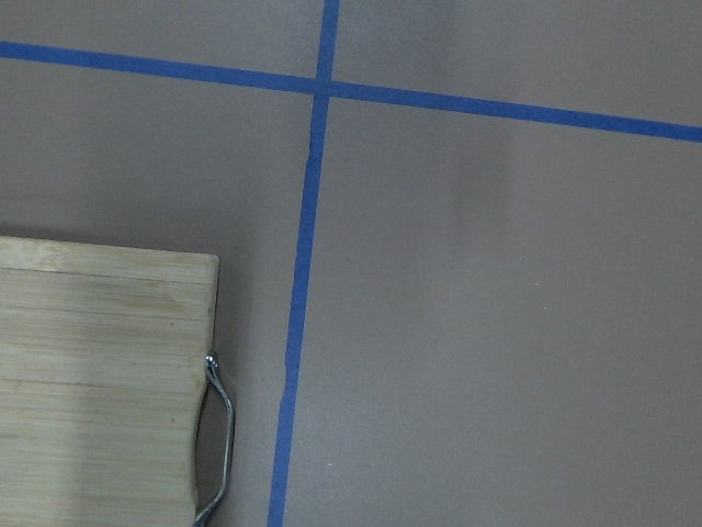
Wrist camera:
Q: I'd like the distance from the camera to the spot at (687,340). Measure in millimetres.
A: about 355 mm
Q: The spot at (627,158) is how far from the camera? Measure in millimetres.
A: about 351 mm
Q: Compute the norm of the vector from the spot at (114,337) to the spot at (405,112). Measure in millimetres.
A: about 235 mm
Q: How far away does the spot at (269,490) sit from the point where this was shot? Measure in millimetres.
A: about 338 mm
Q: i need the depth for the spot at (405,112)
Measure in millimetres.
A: about 341 mm
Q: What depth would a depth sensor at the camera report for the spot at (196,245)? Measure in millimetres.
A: about 333 mm
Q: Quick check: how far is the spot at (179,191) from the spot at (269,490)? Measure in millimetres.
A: about 206 mm
